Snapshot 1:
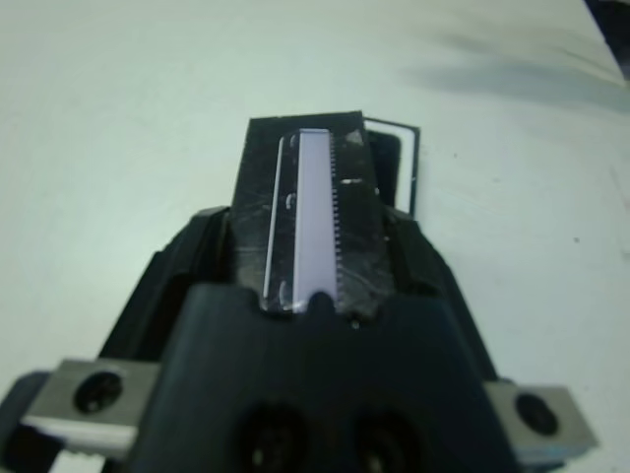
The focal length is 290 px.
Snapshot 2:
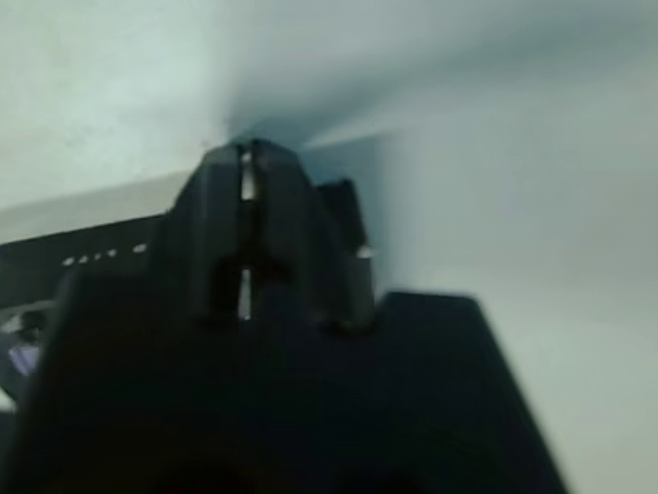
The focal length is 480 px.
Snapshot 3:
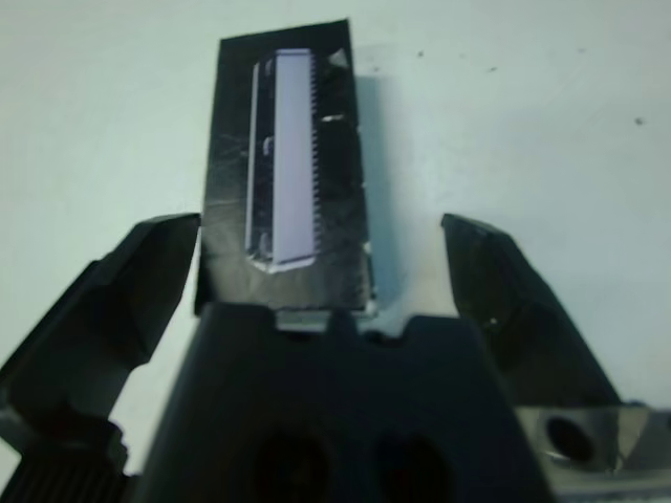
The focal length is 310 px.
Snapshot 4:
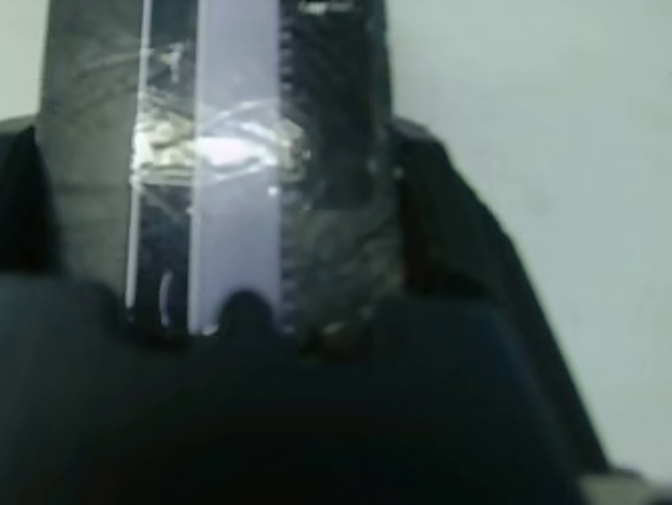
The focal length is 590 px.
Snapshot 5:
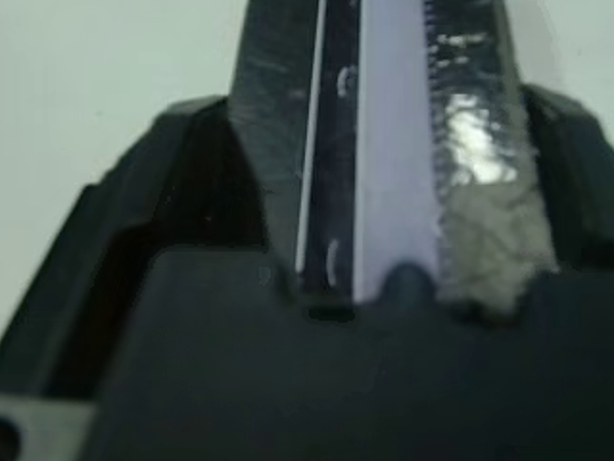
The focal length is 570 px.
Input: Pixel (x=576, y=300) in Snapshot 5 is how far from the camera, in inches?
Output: 2.2 inches
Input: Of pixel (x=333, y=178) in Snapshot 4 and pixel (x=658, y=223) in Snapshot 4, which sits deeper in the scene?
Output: Pixel (x=658, y=223) in Snapshot 4
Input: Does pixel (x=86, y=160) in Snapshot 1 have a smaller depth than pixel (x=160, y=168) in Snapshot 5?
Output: Nope
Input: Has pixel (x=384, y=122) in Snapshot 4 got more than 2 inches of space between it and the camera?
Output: Yep
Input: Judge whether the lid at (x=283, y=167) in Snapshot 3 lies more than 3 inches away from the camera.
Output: Yep
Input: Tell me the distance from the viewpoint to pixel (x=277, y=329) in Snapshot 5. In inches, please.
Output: 2.2 inches
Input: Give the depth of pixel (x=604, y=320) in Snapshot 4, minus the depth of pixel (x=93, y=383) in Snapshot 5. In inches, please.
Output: 3.7 inches
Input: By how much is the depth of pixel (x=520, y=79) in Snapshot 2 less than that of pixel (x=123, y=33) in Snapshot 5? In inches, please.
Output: 3.9 inches
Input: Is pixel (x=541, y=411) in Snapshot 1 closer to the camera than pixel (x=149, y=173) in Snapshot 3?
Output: Yep
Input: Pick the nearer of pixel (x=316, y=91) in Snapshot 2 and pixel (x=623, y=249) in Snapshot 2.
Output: Pixel (x=316, y=91) in Snapshot 2
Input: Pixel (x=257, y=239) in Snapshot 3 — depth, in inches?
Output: 4.2 inches
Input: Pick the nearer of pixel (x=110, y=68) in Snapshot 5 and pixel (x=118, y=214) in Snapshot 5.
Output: Pixel (x=118, y=214) in Snapshot 5
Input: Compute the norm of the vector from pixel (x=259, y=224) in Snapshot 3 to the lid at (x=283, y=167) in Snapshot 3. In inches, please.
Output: 0.9 inches
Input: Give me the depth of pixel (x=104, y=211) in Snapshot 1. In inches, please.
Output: 7.3 inches
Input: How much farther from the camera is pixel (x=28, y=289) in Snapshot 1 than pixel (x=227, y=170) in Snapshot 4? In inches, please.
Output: 2.7 inches
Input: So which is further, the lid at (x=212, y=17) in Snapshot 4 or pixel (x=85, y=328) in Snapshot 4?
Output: The lid at (x=212, y=17) in Snapshot 4
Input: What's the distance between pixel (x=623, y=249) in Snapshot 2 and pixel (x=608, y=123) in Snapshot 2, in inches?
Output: 1.8 inches
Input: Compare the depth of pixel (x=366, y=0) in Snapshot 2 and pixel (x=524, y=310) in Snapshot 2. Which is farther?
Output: Pixel (x=524, y=310) in Snapshot 2
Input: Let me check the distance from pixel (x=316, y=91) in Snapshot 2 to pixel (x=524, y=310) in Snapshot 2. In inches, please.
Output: 4.0 inches
